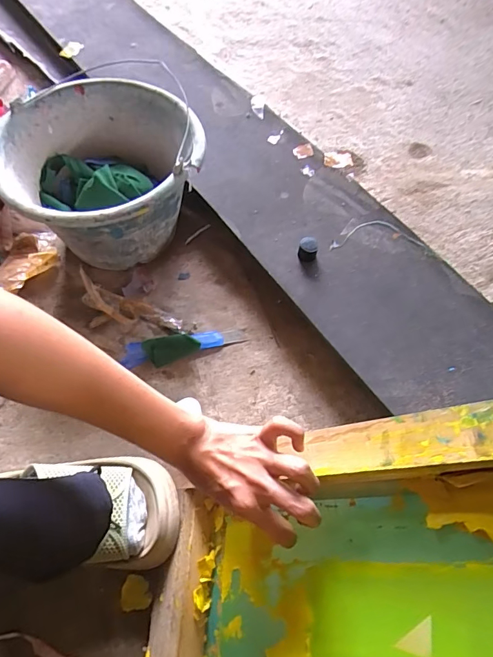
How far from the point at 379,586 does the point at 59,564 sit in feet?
0.878

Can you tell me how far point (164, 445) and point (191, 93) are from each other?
611 millimetres

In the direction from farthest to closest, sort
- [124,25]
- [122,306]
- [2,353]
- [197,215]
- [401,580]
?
1. [124,25]
2. [197,215]
3. [122,306]
4. [401,580]
5. [2,353]

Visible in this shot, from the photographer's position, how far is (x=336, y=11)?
38.91 inches

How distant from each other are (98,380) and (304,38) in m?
0.954

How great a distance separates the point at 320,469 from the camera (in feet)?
1.082

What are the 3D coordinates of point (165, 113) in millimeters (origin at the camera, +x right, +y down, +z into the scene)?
(-110, -293, 571)

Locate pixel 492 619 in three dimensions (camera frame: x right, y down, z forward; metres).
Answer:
(0.150, 0.177, 0.256)

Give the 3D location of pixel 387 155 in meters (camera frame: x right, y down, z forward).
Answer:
(0.253, -0.311, 0.754)

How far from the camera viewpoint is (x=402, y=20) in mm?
971

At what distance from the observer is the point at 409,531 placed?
0.999 ft

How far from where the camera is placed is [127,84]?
57.0 centimetres

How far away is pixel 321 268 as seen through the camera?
1.813ft

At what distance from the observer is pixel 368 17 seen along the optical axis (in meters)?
0.971

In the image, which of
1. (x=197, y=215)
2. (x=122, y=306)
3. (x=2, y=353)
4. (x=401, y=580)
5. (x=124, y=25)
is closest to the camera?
(x=2, y=353)

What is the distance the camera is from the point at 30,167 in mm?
552

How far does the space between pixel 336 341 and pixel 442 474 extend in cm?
23.1

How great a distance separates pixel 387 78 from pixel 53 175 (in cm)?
70.0

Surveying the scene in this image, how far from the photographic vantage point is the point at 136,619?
0.413 m

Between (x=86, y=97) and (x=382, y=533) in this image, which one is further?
(x=86, y=97)

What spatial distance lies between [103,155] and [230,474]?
49.8cm

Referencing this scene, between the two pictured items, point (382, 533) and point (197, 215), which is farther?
point (197, 215)

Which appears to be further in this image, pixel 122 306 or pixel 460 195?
pixel 460 195
